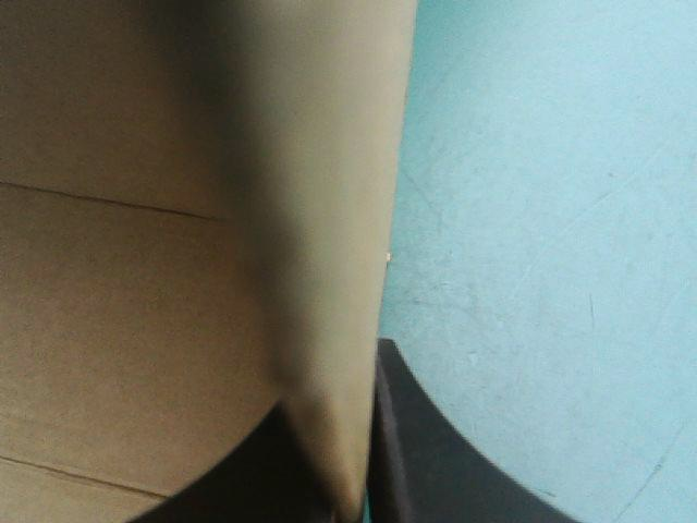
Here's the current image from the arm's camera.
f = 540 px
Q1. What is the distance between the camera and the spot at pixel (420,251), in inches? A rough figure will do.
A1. 8 inches.

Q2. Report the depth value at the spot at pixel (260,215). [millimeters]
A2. 202 millimeters.

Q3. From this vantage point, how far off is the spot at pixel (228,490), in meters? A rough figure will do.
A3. 0.06 meters.

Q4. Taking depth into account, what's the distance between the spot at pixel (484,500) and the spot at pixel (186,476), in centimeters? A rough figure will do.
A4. 14 centimeters.

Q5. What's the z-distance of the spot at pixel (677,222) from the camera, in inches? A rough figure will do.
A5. 8 inches.

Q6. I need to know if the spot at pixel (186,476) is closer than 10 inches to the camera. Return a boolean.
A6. True

